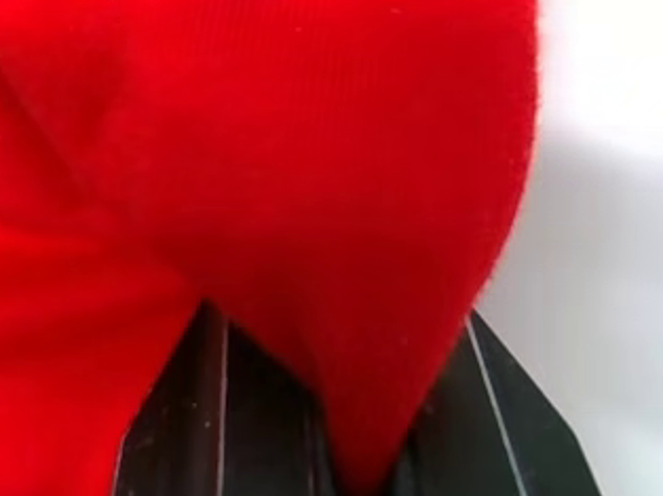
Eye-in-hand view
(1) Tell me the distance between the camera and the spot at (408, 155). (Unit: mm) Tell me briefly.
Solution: The depth at the spot at (408, 155) is 61mm.
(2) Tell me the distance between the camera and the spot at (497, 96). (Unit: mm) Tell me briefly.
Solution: The depth at the spot at (497, 96) is 61mm.
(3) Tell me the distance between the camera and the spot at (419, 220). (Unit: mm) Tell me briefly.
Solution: The depth at the spot at (419, 220) is 62mm.
